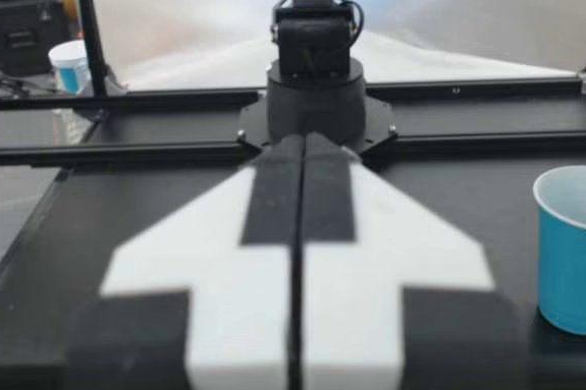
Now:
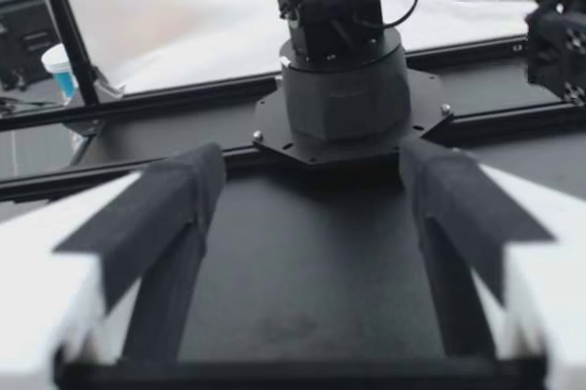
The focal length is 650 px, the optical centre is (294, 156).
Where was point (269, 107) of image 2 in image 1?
[252, 113]
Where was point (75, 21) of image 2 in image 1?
[96, 25]
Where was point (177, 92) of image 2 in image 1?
[174, 94]
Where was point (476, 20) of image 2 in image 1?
[428, 65]
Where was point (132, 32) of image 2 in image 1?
[141, 39]
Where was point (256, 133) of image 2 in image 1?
[240, 132]
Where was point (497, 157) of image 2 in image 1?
[428, 170]
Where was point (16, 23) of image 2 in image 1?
[3, 20]
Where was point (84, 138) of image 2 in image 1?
[91, 123]
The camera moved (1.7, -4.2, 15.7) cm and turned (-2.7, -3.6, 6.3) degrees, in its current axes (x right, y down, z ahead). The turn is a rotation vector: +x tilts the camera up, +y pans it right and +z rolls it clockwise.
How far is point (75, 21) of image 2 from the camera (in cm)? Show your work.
Match in image 1: (96, 25)
Lens distortion: small
Corrected for the turn = (96, 25) rotated by (2.7, 3.6, -6.3) degrees = (123, 16)
Shift in x = 123 - 75 = 48 px
Pixels from centre = 123 - 294 = -171 px
Depth = (focal length * move right - pixels from centre * move ahead) / shift = (650 * 1.7 - (-171) * 15.7) / 48 = (1105 - (-2684.7)) / 48 = 3789.7 / 48 = 79.0 cm
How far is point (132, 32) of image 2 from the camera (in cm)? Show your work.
Match in image 1: (141, 39)
Lens distortion: small
Corrected for the turn = (141, 39) rotated by (2.7, 3.6, -6.3) degrees = (169, 24)
Shift in x = 169 - 132 = 37 px
Pixels from centre = 169 - 294 = -125 px
Depth = (focal length * move right - pixels from centre * move ahead) / shift = (650 * 1.7 - (-125) * 15.7) / 37 = (1105 - (-1962.5)) / 37 = 3067.5 / 37 = 82.9 cm
